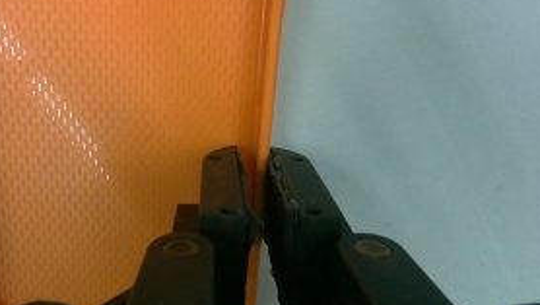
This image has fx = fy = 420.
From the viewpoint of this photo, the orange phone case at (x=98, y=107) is 8.3cm away.
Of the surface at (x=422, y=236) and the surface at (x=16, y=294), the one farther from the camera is the surface at (x=422, y=236).
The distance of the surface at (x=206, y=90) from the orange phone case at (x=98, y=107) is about 2.3cm.
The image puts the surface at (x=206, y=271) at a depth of 6.3cm.
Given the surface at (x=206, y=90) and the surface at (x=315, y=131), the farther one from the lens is the surface at (x=315, y=131).
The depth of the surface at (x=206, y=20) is 8.2cm.
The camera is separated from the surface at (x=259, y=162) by 8.9cm.
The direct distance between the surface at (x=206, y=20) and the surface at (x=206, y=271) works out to 4.8cm.
